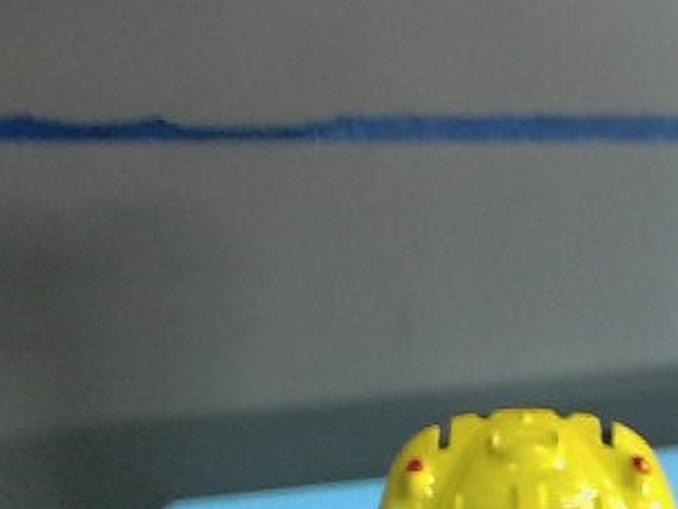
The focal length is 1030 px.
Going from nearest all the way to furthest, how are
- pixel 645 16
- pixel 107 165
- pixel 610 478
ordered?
1. pixel 610 478
2. pixel 645 16
3. pixel 107 165

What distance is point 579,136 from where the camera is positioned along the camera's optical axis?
1.142ft

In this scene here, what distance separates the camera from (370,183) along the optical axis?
357 mm

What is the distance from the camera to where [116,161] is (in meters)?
0.37

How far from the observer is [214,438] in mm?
370

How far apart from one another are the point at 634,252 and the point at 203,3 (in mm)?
173

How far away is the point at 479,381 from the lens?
35.8 centimetres

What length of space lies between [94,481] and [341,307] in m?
0.10

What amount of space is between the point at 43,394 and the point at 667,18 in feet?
0.83

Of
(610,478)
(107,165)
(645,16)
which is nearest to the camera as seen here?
(610,478)

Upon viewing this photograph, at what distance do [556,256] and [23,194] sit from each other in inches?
7.36

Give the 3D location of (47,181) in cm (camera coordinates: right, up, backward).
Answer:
(-10.1, 2.6, -36.9)

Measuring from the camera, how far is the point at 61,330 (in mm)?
373

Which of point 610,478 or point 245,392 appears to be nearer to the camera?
point 610,478

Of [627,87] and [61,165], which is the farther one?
[61,165]

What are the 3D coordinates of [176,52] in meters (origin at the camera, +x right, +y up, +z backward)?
(-0.056, 0.071, -0.361)

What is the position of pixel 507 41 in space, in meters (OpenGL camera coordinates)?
(0.058, 0.074, -0.348)

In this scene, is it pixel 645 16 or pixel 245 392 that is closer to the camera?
pixel 645 16

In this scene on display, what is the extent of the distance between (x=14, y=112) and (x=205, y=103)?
67mm

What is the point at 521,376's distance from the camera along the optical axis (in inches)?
14.02

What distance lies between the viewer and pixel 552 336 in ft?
1.16

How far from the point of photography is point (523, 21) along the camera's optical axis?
0.35m

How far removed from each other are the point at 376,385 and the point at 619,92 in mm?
132
